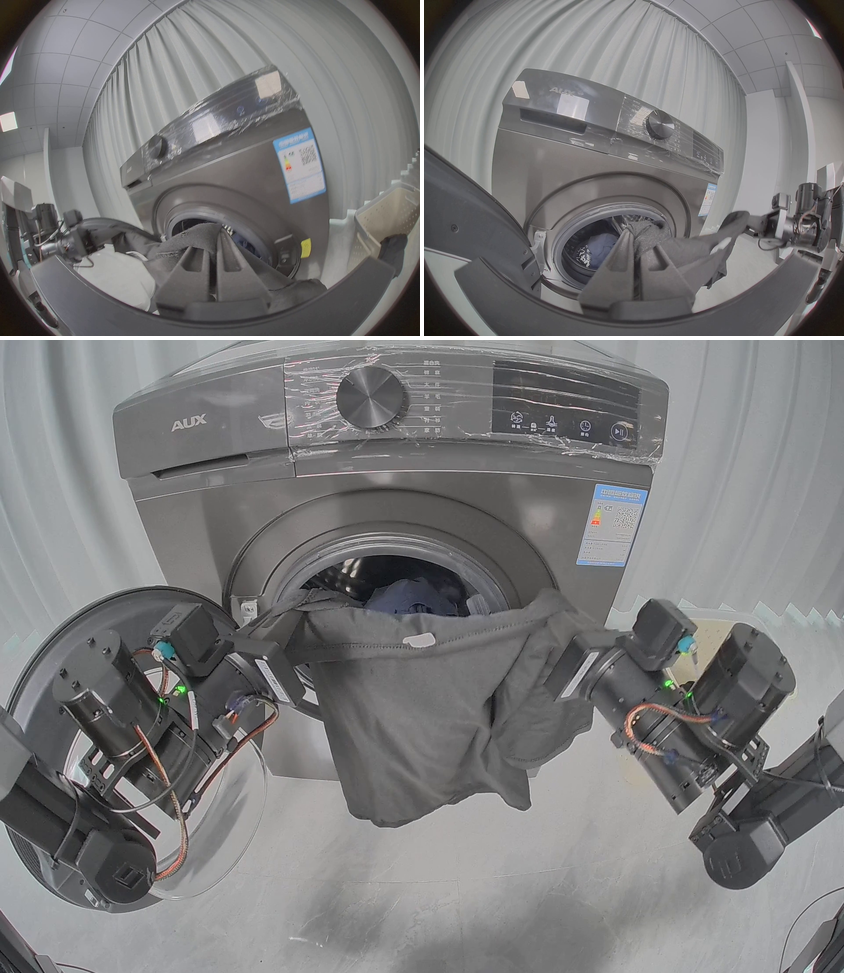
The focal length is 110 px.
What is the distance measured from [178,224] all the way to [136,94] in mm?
1423

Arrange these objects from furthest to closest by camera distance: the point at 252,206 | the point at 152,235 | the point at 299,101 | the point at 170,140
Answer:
the point at 152,235 > the point at 170,140 > the point at 252,206 > the point at 299,101

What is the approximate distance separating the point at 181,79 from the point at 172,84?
3.66 inches

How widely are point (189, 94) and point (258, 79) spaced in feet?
2.66

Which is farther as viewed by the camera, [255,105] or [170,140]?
[170,140]

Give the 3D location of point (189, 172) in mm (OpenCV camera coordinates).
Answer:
(-45, 11, 237)

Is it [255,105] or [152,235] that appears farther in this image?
[152,235]

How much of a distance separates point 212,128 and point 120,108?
1.71 metres

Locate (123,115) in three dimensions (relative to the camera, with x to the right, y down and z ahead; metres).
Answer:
(-1.062, -0.636, 1.118)

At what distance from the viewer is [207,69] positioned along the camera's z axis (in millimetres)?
713

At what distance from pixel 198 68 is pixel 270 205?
38.45 inches

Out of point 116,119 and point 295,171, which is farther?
point 116,119

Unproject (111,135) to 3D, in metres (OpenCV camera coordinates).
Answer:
(-1.439, -0.464, 1.308)

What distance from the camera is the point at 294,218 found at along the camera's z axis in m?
0.17

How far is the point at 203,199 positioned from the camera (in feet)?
0.82

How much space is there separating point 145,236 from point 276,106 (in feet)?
1.61

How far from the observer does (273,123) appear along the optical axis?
0.513ft

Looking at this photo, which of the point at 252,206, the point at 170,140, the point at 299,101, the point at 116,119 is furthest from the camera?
the point at 116,119

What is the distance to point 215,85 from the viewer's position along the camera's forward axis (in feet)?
2.31

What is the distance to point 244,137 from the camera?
7.03 inches

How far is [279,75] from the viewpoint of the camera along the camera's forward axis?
0.445ft

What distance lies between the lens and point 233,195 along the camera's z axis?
0.701 feet

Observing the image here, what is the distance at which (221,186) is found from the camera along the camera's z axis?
21.9cm
